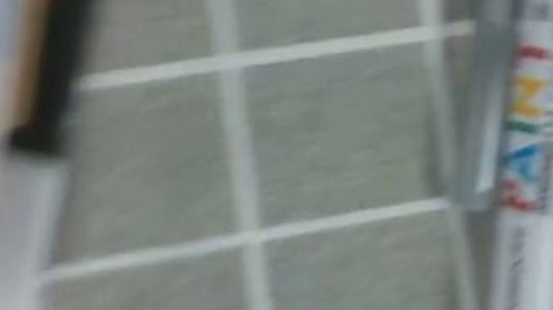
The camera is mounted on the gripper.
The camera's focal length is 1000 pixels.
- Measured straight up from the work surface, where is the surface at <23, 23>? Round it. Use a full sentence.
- Relative to the work surface, the height of the surface at <23, 23> is 2 centimetres.
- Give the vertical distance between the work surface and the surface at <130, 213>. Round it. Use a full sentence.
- Measured up from the work surface, the surface at <130, 213> is at 0 centimetres.
